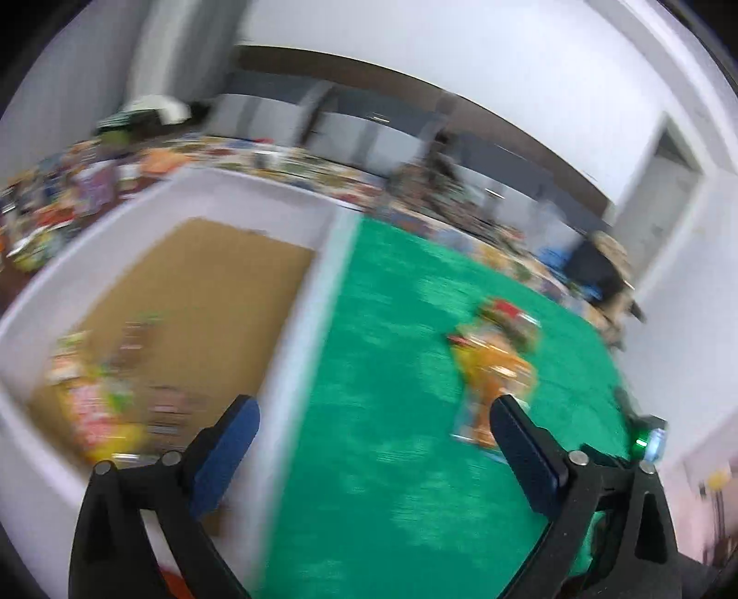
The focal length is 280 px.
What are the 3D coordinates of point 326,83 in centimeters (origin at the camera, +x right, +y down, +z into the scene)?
(-23.0, -117.5, 105.9)

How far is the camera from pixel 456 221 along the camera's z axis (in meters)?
1.063

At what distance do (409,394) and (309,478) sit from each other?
157 mm

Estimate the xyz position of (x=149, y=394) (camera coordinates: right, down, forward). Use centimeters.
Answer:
(-22.2, 7.7, 21.1)

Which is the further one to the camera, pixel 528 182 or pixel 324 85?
pixel 528 182

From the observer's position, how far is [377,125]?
3.567 feet

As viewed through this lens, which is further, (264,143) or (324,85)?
(324,85)

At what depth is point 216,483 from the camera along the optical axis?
0.068 meters

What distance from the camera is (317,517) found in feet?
0.655

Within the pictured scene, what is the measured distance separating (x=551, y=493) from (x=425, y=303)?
428mm

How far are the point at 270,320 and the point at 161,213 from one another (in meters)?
0.265

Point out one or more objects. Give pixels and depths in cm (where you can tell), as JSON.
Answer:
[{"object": "cluttered side table", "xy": [69, 203]}, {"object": "white box", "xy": [295, 341], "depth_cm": 21.2}]

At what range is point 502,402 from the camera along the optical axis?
0.100 metres

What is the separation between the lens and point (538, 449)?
0.070 metres

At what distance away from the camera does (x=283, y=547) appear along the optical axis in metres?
0.169

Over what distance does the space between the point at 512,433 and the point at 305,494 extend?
0.202m

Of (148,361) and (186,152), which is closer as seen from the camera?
(148,361)

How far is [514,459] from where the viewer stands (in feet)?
0.275
